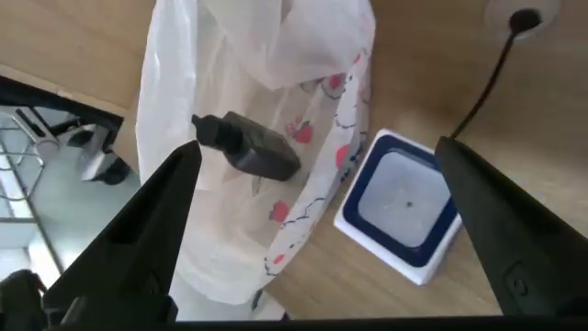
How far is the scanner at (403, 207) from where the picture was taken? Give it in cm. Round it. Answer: 26cm from the camera.
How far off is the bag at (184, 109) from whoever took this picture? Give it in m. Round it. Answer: Estimated at 0.28m.
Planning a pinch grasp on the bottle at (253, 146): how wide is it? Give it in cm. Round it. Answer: It measures about 6cm.
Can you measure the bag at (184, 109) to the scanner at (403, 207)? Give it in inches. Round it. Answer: roughly 8in
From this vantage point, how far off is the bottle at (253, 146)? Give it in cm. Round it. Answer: About 31cm from the camera.
